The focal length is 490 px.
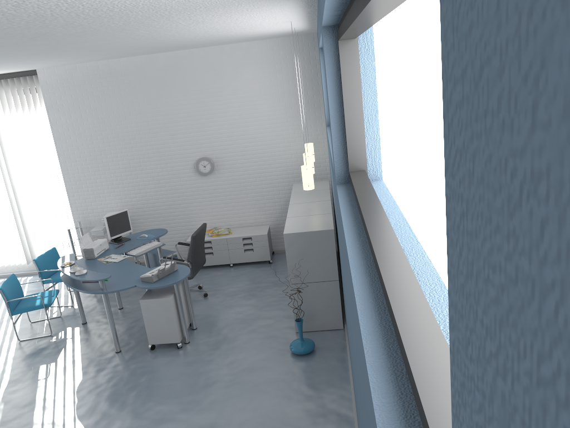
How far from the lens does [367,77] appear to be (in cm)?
300

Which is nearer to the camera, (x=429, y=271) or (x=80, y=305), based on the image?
(x=429, y=271)

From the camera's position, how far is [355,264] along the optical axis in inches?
74.5

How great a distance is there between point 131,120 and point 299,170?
2637mm

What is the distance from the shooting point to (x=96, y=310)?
6.56 meters

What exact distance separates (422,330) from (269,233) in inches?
250

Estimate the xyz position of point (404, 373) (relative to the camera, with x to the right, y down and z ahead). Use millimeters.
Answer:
(292, 389, 1203)

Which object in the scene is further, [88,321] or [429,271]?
[88,321]

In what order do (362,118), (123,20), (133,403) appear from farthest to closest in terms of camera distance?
(133,403)
(123,20)
(362,118)

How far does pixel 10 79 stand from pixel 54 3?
588 centimetres

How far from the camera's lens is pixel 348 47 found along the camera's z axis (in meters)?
2.88

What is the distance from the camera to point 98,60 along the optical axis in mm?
7061

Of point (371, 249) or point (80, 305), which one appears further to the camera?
point (80, 305)

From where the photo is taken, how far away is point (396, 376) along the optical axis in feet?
3.92

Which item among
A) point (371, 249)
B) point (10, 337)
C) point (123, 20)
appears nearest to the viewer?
point (371, 249)

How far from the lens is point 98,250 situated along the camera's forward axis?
631cm

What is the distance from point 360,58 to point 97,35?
2363 mm

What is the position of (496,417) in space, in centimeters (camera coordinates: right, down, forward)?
(8, 8, 18)

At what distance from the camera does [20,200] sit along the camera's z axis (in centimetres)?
806

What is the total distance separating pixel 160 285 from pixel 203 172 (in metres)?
2.75

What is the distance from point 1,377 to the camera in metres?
5.24

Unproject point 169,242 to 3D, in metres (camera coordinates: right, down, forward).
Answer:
(-1.86, 0.46, 7.94)

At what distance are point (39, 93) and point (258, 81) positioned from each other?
11.0ft
